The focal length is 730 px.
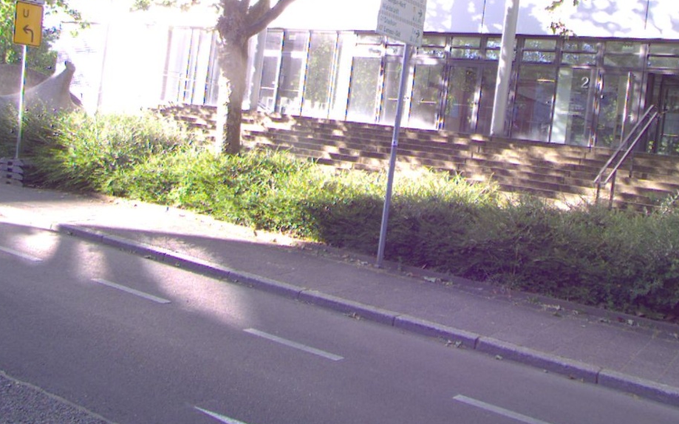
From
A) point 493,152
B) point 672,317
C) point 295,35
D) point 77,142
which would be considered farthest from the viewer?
point 295,35

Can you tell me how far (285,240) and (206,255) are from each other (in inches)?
64.2

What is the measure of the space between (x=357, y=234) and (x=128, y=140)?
5313mm

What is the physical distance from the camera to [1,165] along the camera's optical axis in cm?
1433

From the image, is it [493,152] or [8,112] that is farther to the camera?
[493,152]

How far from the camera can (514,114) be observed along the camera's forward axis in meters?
22.1

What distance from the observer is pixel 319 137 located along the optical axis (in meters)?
19.8

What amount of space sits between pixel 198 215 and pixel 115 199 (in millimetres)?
1944

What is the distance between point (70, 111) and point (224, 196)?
739 cm

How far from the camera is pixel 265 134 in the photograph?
20450 millimetres

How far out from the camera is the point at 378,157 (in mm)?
17943

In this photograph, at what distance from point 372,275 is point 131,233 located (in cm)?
345

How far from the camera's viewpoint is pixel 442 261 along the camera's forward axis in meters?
9.10

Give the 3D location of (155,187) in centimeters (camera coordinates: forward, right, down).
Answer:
(1199, -296, -38)

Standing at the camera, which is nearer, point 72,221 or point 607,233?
point 607,233

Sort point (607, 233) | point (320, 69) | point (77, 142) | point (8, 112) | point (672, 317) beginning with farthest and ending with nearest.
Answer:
1. point (320, 69)
2. point (8, 112)
3. point (77, 142)
4. point (607, 233)
5. point (672, 317)

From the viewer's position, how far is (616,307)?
311 inches

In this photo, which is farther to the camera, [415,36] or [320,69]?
[320,69]

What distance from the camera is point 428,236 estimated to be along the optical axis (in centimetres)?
927

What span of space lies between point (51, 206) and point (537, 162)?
1021cm

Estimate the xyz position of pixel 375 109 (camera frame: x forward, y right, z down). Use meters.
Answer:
(26.55, 1.35, -3.62)

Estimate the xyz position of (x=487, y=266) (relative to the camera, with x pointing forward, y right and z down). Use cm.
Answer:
(879, 179, 63)

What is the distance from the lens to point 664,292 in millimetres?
7673
